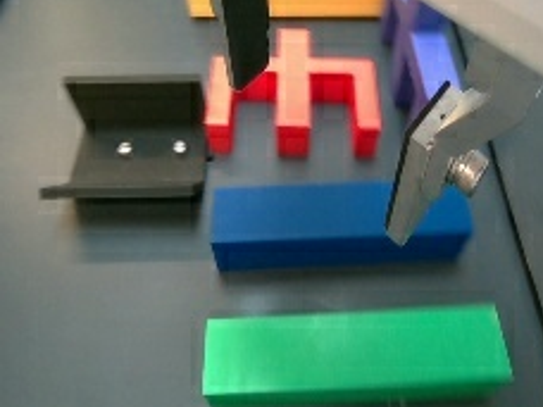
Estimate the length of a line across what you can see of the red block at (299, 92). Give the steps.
Physical size ≈ 15.7 cm
Edges: (208, 92), (377, 92)
Size in pixels = 377 − 208 = 169 px
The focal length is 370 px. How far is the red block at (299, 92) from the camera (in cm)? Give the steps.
Depth = focal length × physical size ÷ size in pixels = 370 × 15.7 ÷ 169 = 34.4 cm
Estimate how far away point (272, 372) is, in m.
0.235
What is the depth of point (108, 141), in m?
0.346
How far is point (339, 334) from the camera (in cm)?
24.6
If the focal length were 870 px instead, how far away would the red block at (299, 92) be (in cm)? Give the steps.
Depth = focal length × physical size ÷ size in pixels = 870 × 15.7 ÷ 169 = 80.8 cm
